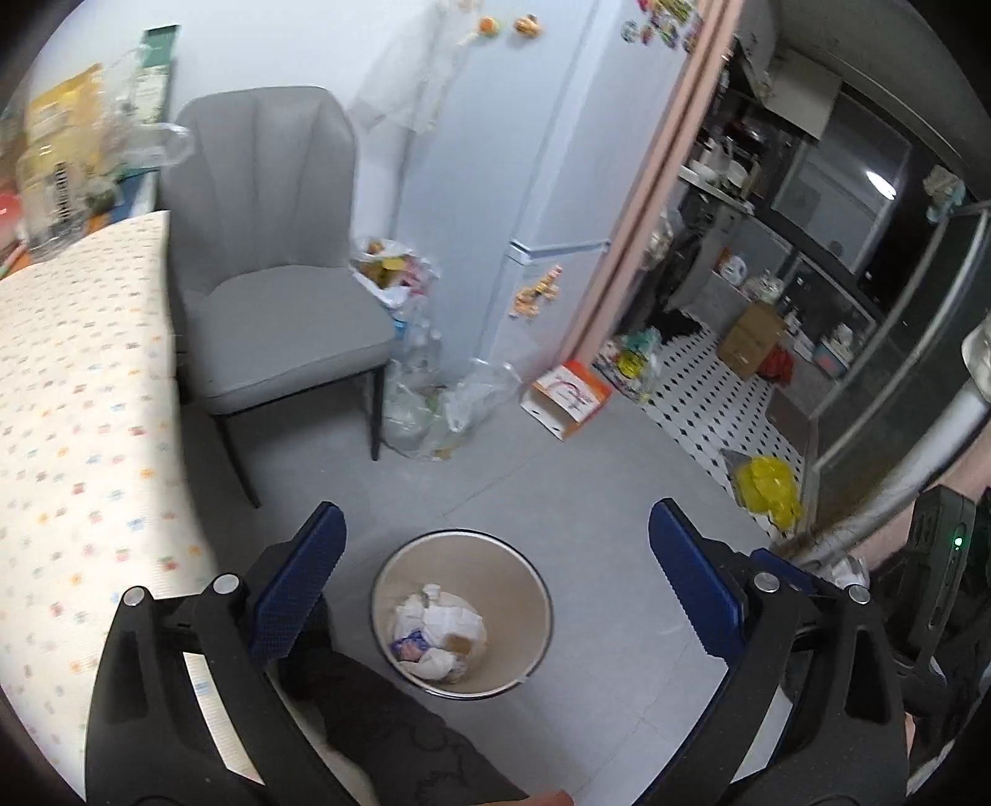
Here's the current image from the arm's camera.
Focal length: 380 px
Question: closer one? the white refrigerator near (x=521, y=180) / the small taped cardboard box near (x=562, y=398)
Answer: Should be the white refrigerator.

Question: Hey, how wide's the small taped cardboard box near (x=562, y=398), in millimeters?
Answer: That'd be about 219 mm.

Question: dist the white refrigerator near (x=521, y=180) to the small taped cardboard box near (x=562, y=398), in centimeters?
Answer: I'd say 71.7 cm.

